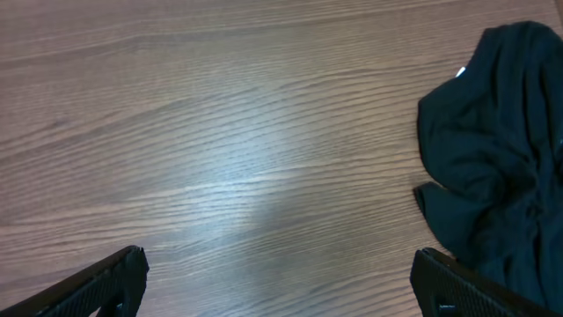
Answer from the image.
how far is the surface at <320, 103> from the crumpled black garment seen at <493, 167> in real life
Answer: Estimated: 26.2 cm.
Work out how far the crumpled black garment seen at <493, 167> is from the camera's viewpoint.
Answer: 40.2 cm from the camera.
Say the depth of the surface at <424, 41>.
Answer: I'd estimate 43.1 cm.
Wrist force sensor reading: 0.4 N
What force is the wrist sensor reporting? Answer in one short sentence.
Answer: The wrist force sensor reads 0.4 N.
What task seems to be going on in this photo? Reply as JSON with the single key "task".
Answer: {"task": "handling a piece of cloth"}
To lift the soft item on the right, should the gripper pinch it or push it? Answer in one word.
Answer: Pinch
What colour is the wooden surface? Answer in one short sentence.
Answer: The wooden surface is brown.
